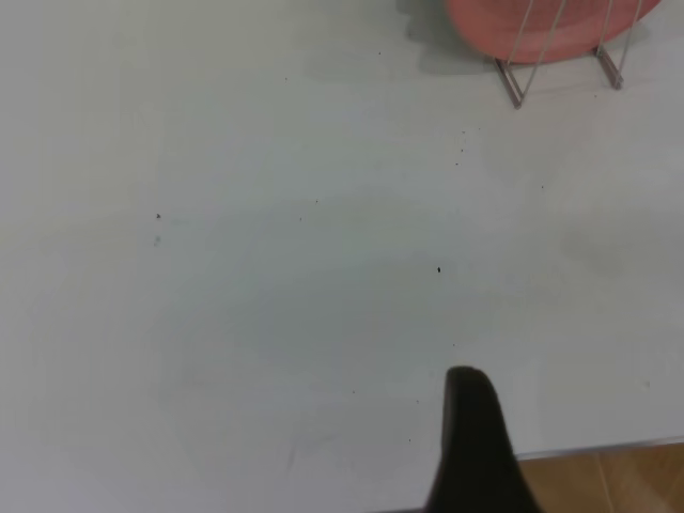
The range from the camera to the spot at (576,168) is 50.7 centimeters.
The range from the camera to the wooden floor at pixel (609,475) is 40.8 centimeters.
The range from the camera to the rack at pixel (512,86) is 54.7 centimeters.
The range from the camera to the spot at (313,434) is 42.0 centimeters.
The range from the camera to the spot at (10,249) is 49.2 centimeters.
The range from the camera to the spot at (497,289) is 46.2 centimeters.
